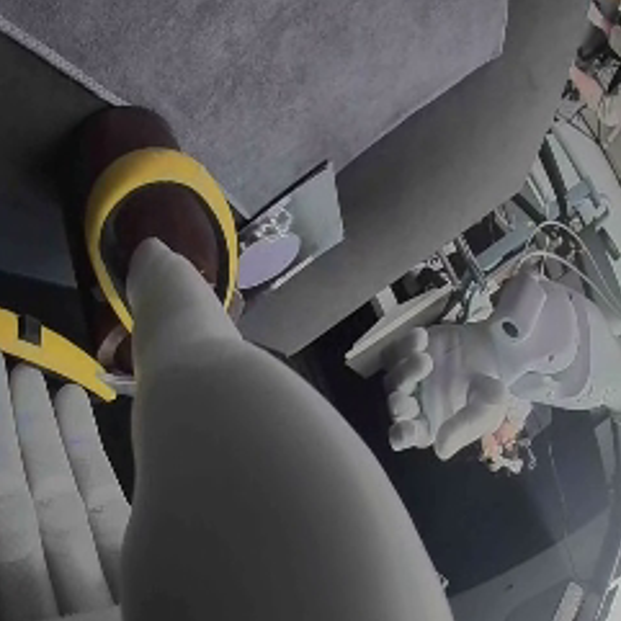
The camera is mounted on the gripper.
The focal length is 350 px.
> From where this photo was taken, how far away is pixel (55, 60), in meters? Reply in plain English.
Estimated at 0.126 m.
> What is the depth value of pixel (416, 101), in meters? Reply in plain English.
0.324 m from the camera.
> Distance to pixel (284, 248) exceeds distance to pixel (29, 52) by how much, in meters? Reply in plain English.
About 0.270 m.
